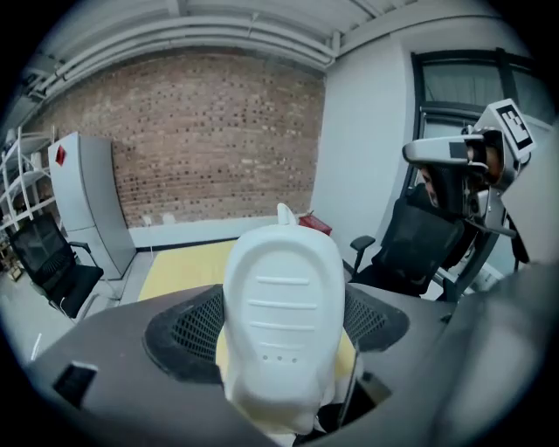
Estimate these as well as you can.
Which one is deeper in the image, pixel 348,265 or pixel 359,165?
Pixel 348,265.

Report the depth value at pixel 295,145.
1.52 metres.

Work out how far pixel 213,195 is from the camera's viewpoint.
1.42 metres.

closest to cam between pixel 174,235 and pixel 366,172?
Pixel 366,172.

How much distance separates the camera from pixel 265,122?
1.27 metres.

